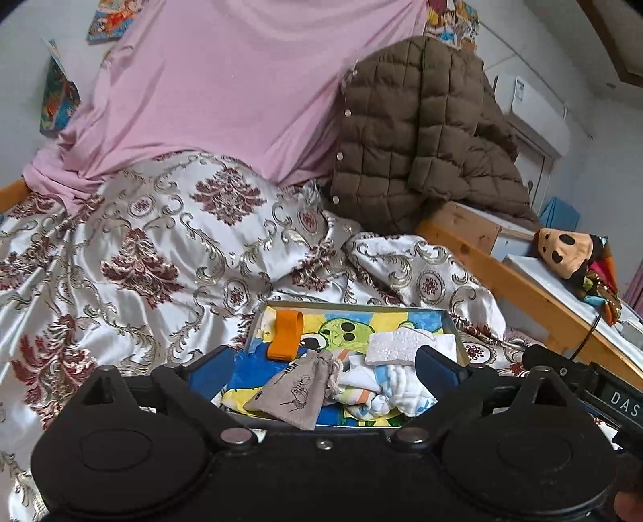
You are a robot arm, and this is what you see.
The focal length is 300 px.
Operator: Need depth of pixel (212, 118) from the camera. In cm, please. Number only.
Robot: 84.9
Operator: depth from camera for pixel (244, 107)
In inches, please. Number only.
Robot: 34.5
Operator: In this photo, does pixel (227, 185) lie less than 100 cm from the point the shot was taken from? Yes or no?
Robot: yes
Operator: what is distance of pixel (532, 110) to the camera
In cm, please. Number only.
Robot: 120.6
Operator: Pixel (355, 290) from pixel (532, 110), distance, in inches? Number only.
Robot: 61.8
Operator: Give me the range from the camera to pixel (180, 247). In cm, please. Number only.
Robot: 53.9
